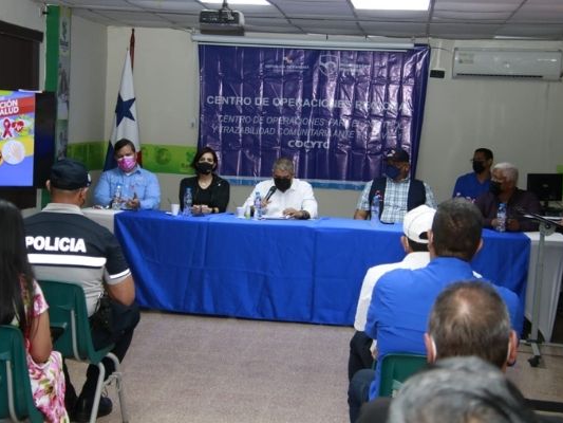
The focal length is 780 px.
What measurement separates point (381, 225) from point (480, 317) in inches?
161

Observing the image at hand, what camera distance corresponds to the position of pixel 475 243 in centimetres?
274

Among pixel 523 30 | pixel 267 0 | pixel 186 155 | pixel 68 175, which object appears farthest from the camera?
pixel 186 155

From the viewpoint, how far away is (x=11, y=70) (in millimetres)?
6350

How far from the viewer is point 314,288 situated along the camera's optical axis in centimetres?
583

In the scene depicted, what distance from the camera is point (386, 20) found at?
701 centimetres

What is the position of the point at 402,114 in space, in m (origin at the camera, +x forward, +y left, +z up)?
(8.24, -1.29, 1.02)

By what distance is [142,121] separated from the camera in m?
8.69

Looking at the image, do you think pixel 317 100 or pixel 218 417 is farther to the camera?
pixel 317 100

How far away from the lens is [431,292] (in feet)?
8.52

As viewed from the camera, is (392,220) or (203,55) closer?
(392,220)

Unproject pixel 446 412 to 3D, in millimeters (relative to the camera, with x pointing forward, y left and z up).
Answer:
(980, -207, -253)

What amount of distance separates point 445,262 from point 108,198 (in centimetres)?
420

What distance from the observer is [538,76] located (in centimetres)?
805

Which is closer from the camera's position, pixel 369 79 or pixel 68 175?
pixel 68 175

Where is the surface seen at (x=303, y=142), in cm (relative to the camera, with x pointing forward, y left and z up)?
(837, -24, 75)

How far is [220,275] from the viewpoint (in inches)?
232

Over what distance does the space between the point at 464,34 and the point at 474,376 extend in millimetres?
7173

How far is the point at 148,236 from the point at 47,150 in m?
0.98

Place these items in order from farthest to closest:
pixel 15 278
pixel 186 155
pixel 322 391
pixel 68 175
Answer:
pixel 186 155 > pixel 322 391 > pixel 68 175 > pixel 15 278

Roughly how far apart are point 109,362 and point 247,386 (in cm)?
97

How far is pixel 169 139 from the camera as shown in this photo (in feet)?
28.4

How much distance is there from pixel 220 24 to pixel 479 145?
3.72 meters
